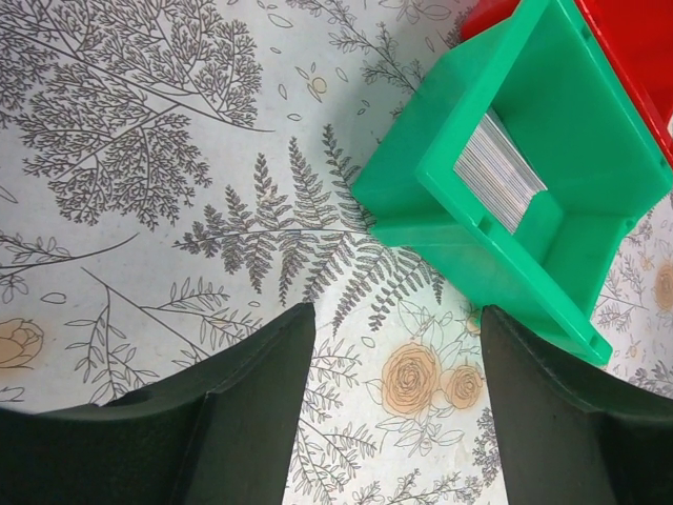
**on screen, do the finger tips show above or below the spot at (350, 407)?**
above

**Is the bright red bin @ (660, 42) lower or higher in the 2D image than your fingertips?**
higher

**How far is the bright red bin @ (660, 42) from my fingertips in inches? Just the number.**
13.4

